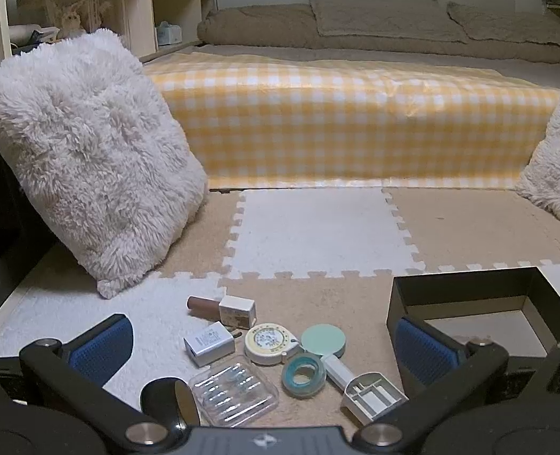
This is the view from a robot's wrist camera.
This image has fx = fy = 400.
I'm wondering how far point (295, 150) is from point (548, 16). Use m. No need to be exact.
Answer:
Somewhere around 2.11 m.
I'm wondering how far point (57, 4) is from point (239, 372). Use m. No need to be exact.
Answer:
Somewhere around 0.83 m.
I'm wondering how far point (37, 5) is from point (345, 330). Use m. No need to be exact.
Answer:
Somewhere around 0.86 m.
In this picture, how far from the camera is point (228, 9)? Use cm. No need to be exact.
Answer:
About 169 cm from the camera.
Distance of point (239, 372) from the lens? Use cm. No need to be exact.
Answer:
Estimated at 39 cm.
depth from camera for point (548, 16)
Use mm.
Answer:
1689 mm from the camera.
